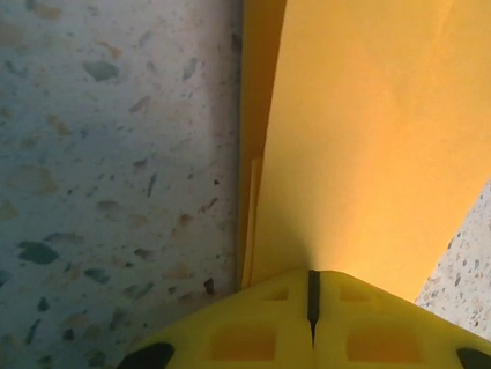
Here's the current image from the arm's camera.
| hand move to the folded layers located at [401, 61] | right: 1.8 cm, up: 4.2 cm, forward: 2.4 cm |
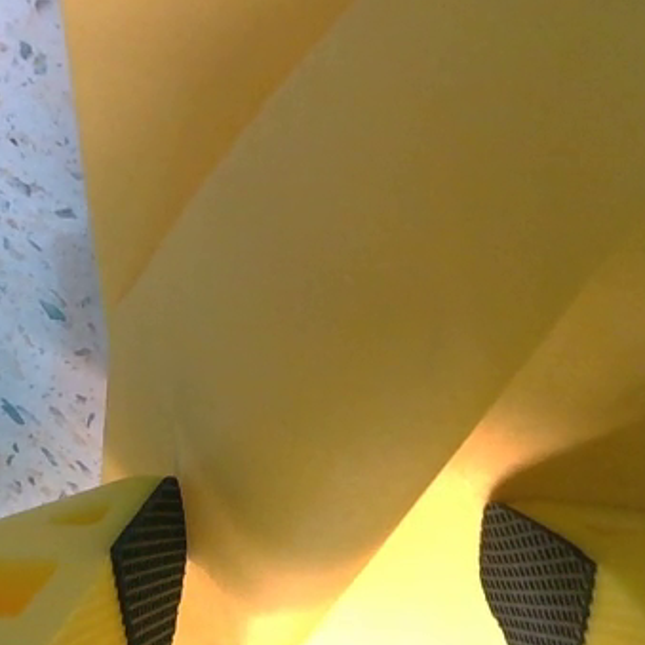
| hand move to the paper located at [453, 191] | right: 0.8 cm, up: 4.7 cm, back: 0.8 cm |
